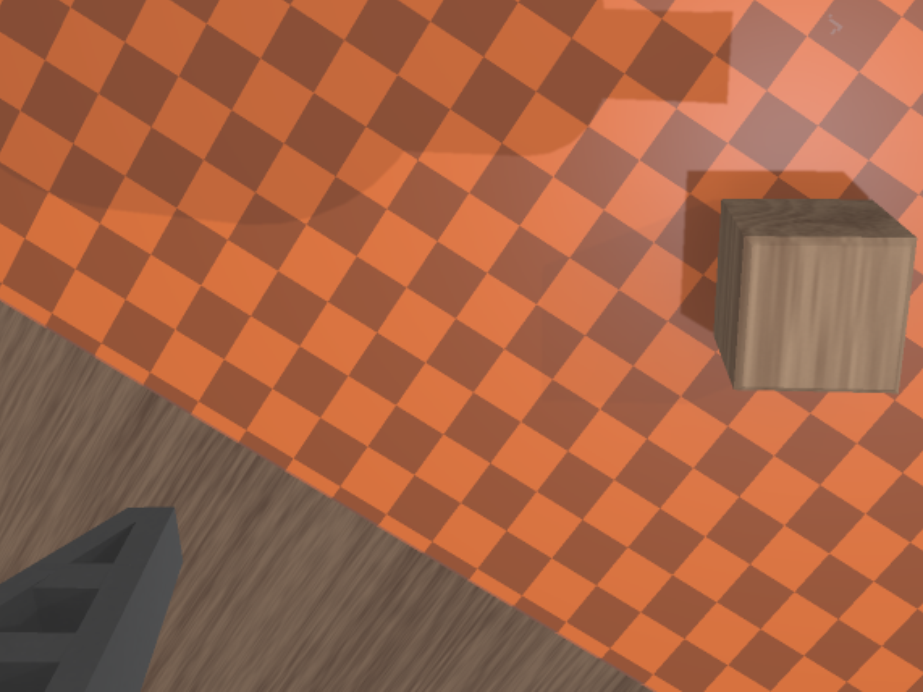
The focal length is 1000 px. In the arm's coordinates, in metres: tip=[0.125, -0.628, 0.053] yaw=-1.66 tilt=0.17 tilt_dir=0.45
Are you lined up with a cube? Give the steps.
Cube: pixel (812, 295)
Where the gripper would land: (570, 195)
Offset right in the picture ≈ 0.048 m
Offset up in the picture ≈ -0.010 m
Picture right, in the arm's axes = (cos(yaw), sin(yaw)) = (cos(-1.66), sin(-1.66)) = (-0.089, -0.996)
Picture up, in the arm's axes = (-sin(yaw), cos(yaw)) = (0.996, -0.089)
Move = offset right · picture right + offset up · picture up = 0.048 · (-0.089, -0.996) + (-0.010) · (0.996, -0.089) = (-0.014, -0.047) m
Goal = tip + move = (0.125, -0.628) + (-0.014, -0.047) = (0.111, -0.675) m
Distance to move = √((-0.014)² + (-0.047)²) = 0.049 m
Lined up (within 0.02 m)? 0.049 ≥ 0.02, so no
